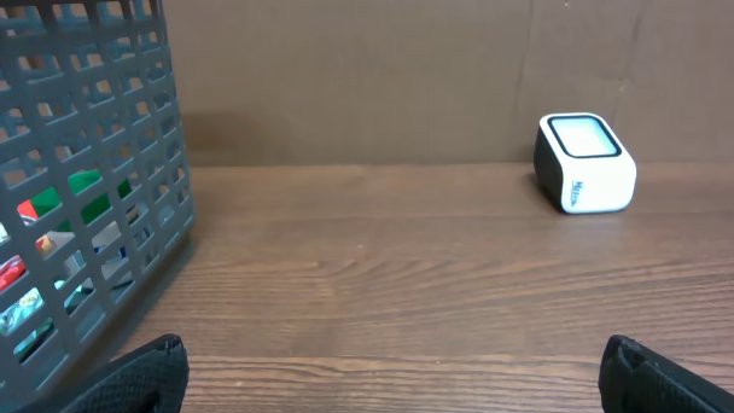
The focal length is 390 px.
Would moving the gripper 0.18 m in its pointing direction leave it still before the scanner @ x=584, y=163?
[A] Yes
[B] No
A
Tell me whether the scanner @ x=584, y=163 sits left of the fingers.
[A] Yes
[B] No
B
